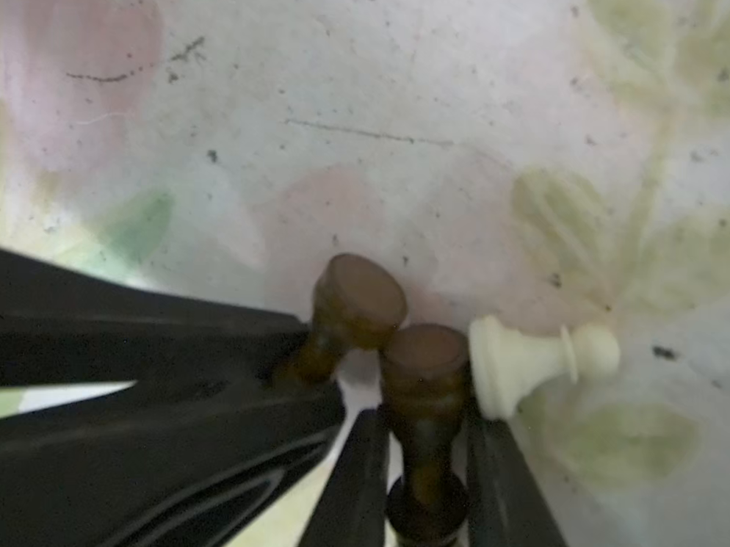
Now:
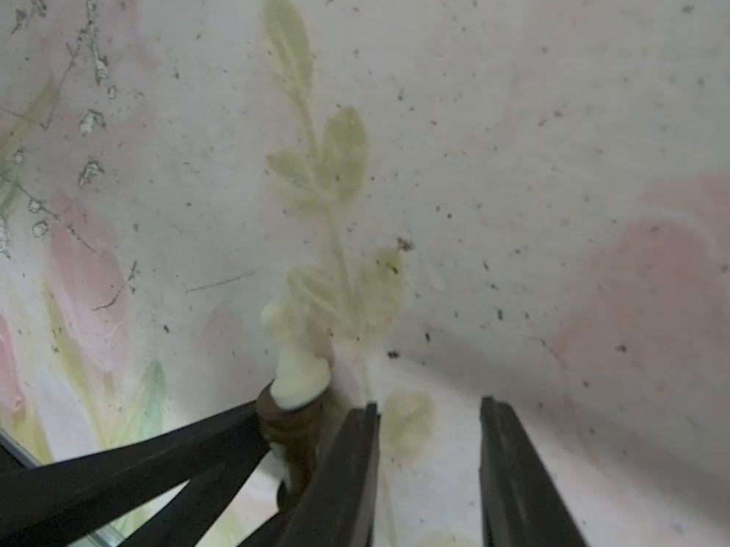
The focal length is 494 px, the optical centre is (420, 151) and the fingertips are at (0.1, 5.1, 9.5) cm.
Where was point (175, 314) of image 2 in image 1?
[243, 143]
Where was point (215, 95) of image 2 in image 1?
out of view
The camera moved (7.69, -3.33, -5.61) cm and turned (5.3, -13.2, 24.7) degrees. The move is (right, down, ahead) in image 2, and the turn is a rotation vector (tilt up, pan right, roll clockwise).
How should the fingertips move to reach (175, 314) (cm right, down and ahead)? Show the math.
In image 1: (243, 143)
Lens distortion: small
Corrected for the turn = (243, 143) rotated by (-5.3, 13.2, -24.7) degrees = (381, 235)
Shift in x = 381 - 175 = 206 px
Pixels from centre = 381 - 420 = -39 px
Depth = (focal length · move right - pixels from centre · move ahead) / shift = (494 · 7.69 - (-39) · (-5.61)) / 206 = (3798.86 - 218.79) / 206 = 3580.07 / 206 = 17.4 cm
Right of the camera ≈ -8.7 cm
Down from the camera ≈ 5.4 cm
Offset = (right, down, depth) - fingertips = (-8.7, 5.4, 17.4) - (0.1, 5.1, 9.5) = (-8.8, 0.3, 7.9) cm
Between the fingers? no
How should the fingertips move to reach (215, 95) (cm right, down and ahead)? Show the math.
In image 1: out of view, so can't triangulate
Depth ≈ 14.0 cm
Right of the camera = (x - centre x) · depth / focal length = (215 - 420) · 14.0 / 494 = -5.8 cm
Down from the camera = (y - centre y) · depth / focal length = (95 - 151) · 14.0 / 494 = -1.6 cm
Offset = (right, down, depth) - fingertips = (-5.8, -1.6, 14.0) - (0.1, 5.1, 9.5) = (-5.9, -6.7, 4.5) cm
Between the fingers? no
